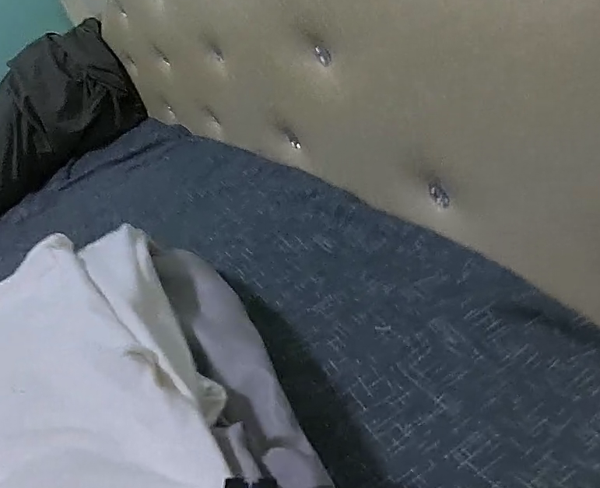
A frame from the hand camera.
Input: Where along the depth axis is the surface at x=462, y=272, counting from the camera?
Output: 30.0 cm
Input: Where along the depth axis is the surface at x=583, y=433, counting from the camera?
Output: 18.9 cm
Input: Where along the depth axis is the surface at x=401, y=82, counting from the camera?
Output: 30.1 cm
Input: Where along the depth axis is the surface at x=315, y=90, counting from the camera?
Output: 38.8 cm
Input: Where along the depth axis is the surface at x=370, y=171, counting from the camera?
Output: 38.2 cm
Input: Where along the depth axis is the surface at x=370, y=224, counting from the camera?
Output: 37.2 cm
